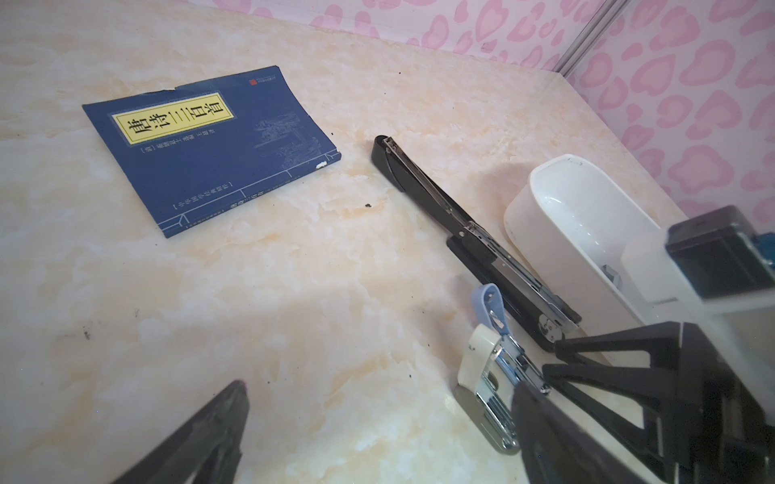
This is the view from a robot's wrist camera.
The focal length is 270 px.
**Question:** Would you agree or disagree that, from the camera's view, the blue book is not on the gripper's right?
**Answer:** Agree.

**Question:** If a sideways scanning beam hits the blue book after the long black stapler, is it travelling toward the left or right?
**Answer:** Left.

**Question:** Gust hitting the long black stapler on its outward-facing side: would it move left or right in the photo?
**Answer:** Left.

**Question:** Compared with the blue book, does the long black stapler have more room between it and the photo's top edge?
**Answer:** Yes.

